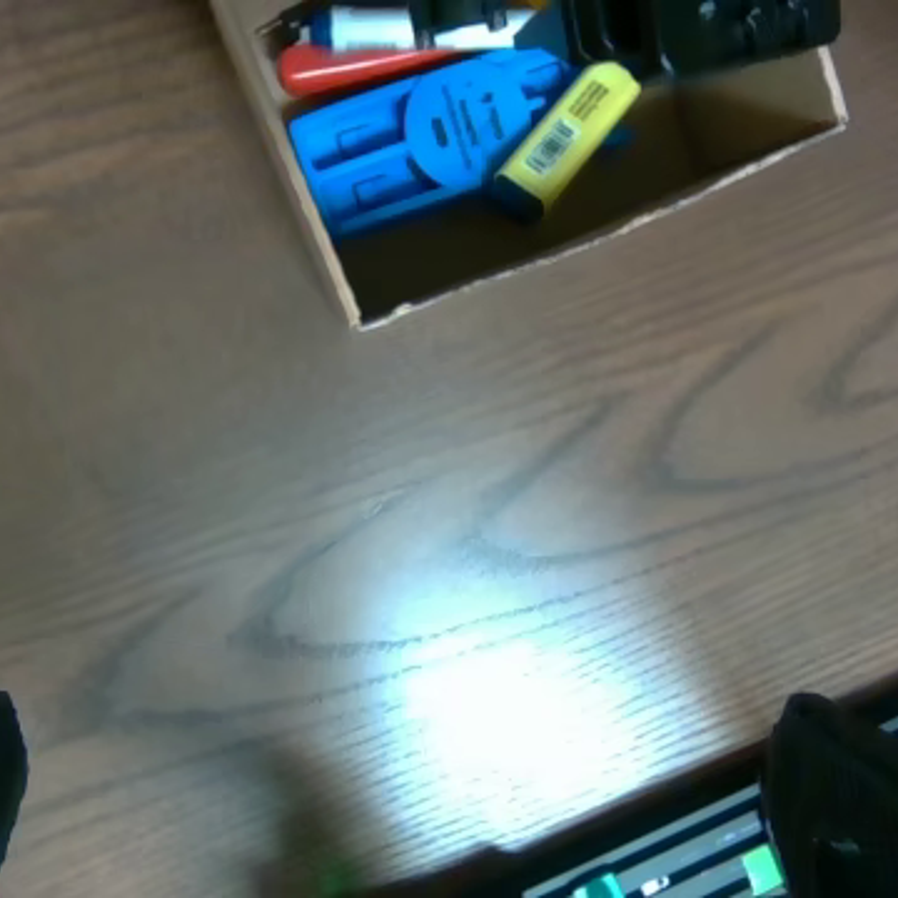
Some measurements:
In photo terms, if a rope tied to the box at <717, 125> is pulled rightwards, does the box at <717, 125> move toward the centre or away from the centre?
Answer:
Away from the centre.
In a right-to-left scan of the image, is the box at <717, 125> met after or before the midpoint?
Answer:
Before.
